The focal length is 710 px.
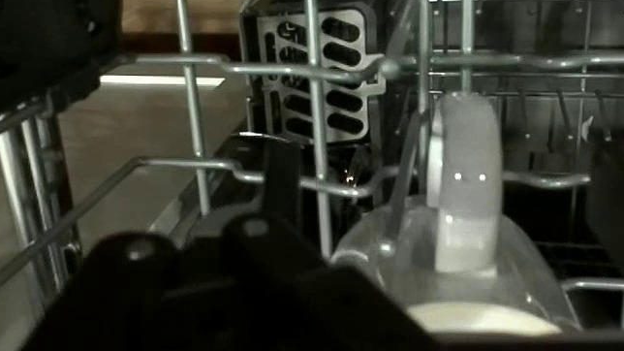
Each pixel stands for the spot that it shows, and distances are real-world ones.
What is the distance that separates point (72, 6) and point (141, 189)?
0.302 m

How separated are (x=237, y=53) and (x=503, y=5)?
0.393m

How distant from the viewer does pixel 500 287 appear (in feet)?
0.584

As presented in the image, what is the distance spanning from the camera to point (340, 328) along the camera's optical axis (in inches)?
3.60

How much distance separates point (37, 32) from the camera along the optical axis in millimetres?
212

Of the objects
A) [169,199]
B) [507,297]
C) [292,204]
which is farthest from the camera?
[169,199]

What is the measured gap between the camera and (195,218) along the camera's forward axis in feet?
1.679

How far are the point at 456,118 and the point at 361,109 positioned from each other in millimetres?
277

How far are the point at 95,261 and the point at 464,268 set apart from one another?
100 millimetres

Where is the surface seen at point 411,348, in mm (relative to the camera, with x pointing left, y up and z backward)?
(-12, -21, -88)

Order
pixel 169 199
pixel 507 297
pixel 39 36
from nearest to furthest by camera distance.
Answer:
1. pixel 507 297
2. pixel 39 36
3. pixel 169 199

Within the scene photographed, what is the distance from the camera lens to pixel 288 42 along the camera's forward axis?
1.454 ft

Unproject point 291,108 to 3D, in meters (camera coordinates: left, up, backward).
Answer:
(0.014, 0.044, -0.464)

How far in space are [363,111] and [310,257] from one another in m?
0.356

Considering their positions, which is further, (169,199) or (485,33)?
(485,33)

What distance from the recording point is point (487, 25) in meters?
0.644

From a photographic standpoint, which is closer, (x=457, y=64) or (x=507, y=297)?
(x=507, y=297)

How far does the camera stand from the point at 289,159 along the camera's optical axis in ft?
0.501

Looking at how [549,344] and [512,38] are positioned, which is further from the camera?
[512,38]

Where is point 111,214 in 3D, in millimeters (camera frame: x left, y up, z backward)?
(135, -26, -487)

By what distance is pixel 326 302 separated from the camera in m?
0.097

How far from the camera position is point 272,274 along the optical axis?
109mm

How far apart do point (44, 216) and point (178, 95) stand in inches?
18.69
